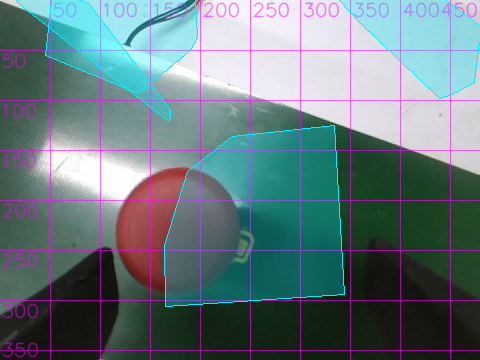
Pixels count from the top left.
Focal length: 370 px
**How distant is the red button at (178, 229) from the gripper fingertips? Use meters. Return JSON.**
{"answer_m": 0.028}

